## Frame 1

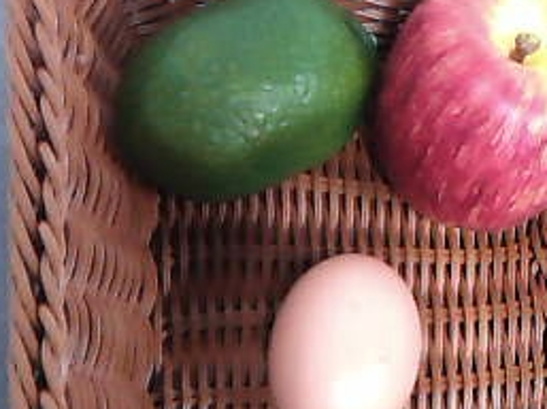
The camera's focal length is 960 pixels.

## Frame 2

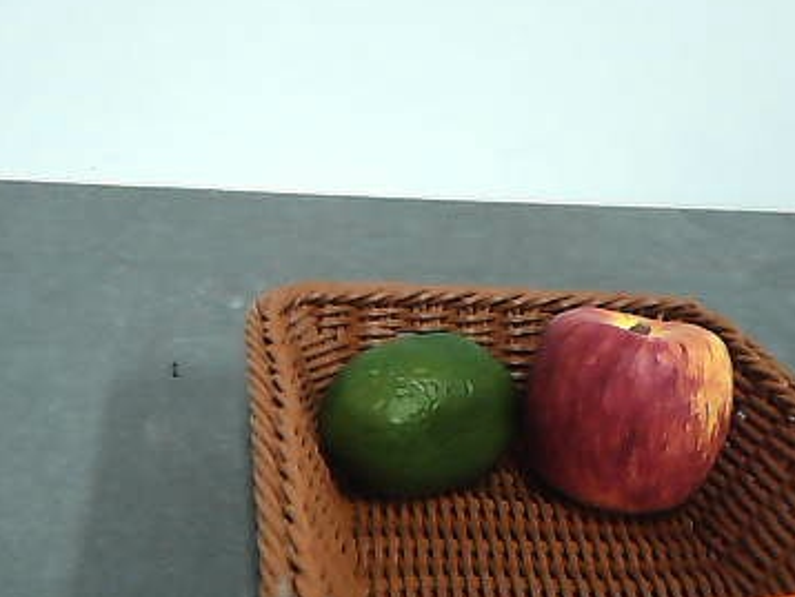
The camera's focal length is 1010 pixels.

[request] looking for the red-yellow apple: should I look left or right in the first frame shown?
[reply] Right
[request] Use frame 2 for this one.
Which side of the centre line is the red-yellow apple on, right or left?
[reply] Right
